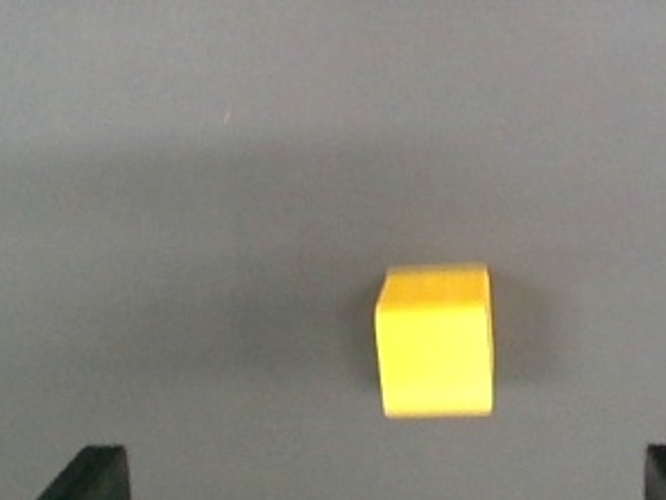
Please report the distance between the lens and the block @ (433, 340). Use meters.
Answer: 0.389 meters
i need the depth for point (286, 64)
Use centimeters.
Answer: 41.3 centimeters
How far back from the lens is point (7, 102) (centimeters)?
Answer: 44.5 centimeters
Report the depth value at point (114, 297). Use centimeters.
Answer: 47.0 centimeters
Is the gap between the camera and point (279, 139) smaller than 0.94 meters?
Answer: Yes
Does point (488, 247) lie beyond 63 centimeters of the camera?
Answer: No
